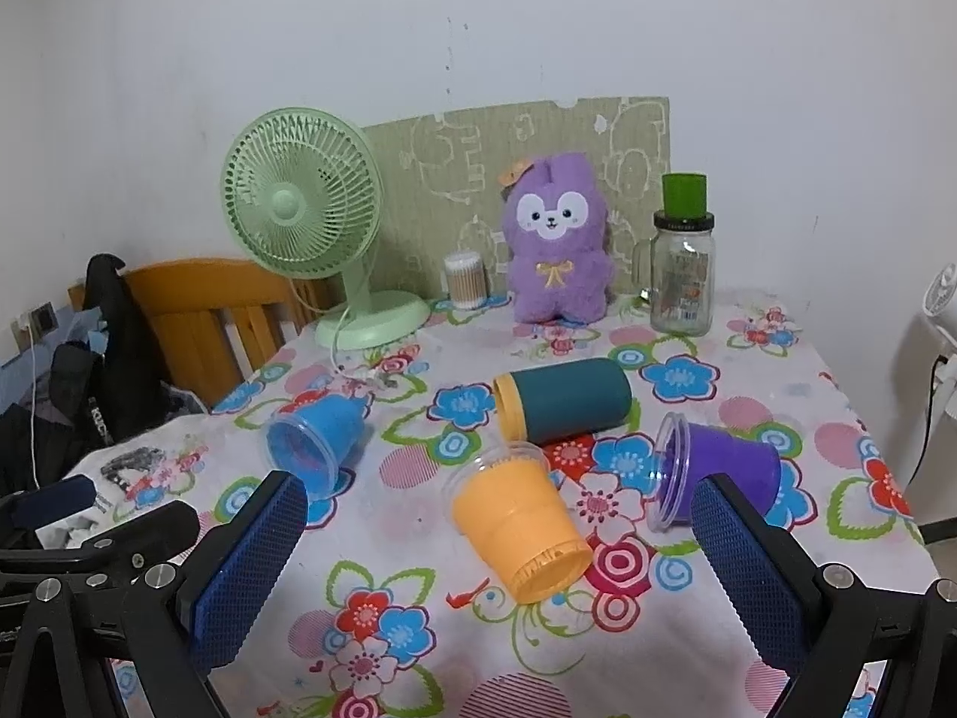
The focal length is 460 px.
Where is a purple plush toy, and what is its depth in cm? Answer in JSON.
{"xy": [553, 221], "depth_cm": 55.6}
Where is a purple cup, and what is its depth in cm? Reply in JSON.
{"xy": [691, 452], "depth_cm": 25.2}
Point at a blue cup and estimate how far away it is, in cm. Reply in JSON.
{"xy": [328, 441], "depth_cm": 33.7}
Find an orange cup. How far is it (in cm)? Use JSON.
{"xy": [507, 506], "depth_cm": 24.9}
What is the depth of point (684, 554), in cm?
25.8
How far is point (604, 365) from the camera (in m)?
0.384
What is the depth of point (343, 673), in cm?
20.7
